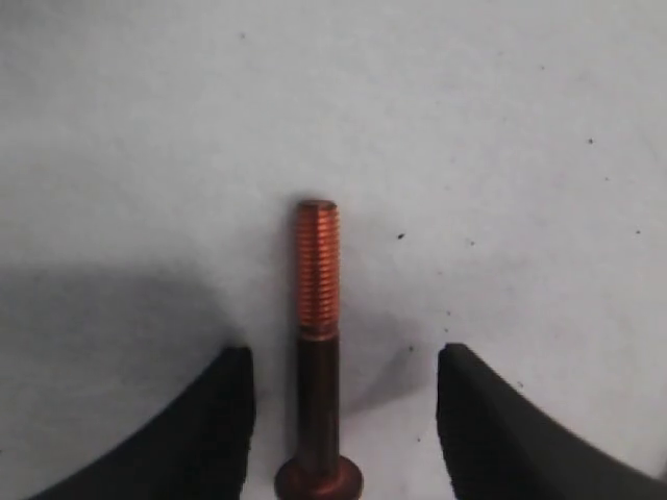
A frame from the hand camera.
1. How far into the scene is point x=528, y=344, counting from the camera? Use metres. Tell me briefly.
Maybe 0.13 metres.
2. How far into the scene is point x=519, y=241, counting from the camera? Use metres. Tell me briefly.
Maybe 0.12 metres.
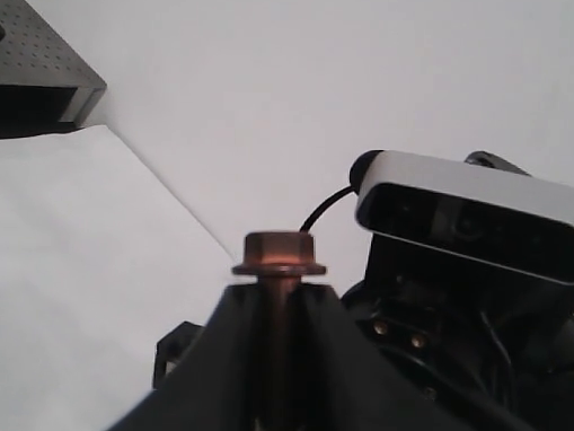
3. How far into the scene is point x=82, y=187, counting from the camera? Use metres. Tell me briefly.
Maybe 0.72 metres.
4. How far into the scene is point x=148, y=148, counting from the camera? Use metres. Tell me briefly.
Maybe 0.86 metres.
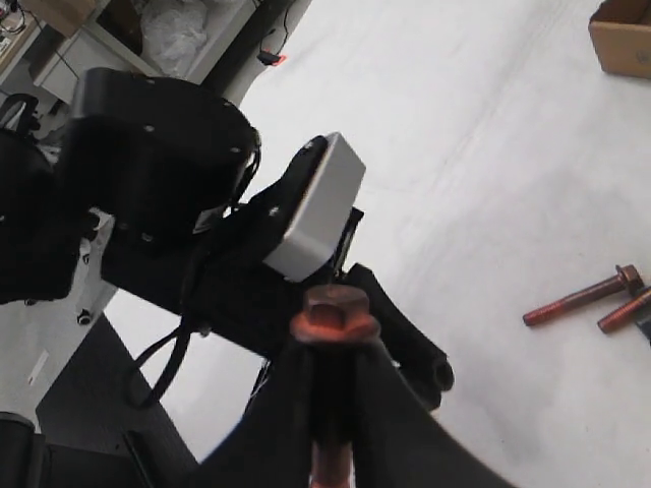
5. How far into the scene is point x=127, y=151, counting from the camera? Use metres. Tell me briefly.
Maybe 0.20 metres.
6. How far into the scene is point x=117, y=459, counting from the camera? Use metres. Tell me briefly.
Maybe 0.49 metres.
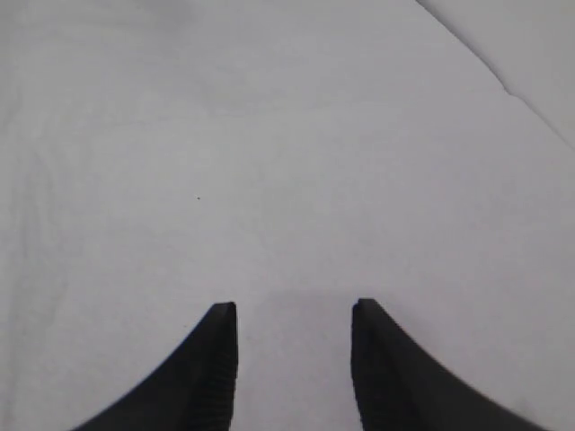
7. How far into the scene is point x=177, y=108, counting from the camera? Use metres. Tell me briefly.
Maybe 0.33 metres.
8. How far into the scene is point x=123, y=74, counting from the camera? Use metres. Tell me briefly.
Maybe 0.35 metres.
